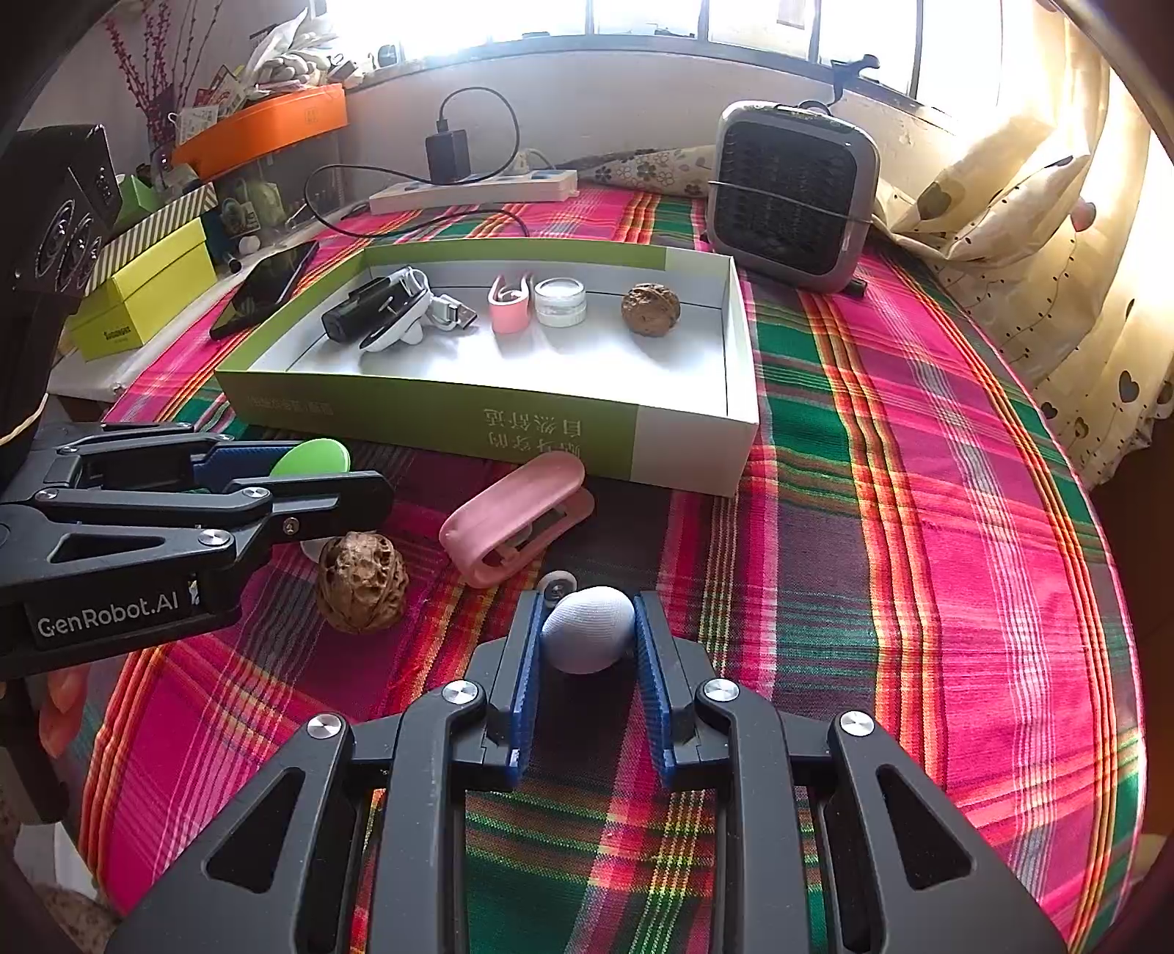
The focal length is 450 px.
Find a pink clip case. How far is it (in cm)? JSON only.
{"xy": [513, 514], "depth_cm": 12.6}
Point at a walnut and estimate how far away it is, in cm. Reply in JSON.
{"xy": [362, 579], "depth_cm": 11.2}
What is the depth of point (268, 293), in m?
0.285
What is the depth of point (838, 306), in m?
0.264
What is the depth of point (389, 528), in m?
0.150
